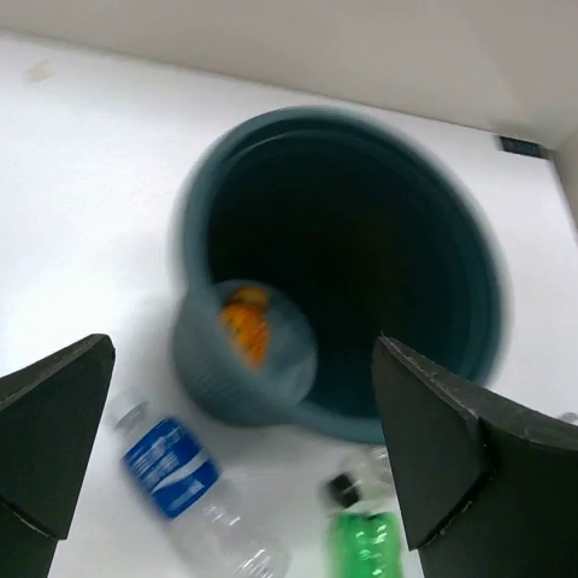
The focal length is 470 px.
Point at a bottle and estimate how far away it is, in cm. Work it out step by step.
Position in the image: (167, 464)
Edge pixels: (164, 518), (219, 474)
Span in pixels = sqrt((219 - 164)^2 + (518 - 474)^2) = 70 px
Physical span: about 5.7 cm
Distance = focal length * physical span / span in pixels = 470 * 5.7 / 70 = 38.3 cm
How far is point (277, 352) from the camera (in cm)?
50.6
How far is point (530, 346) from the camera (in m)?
0.65
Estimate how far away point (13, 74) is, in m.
0.54
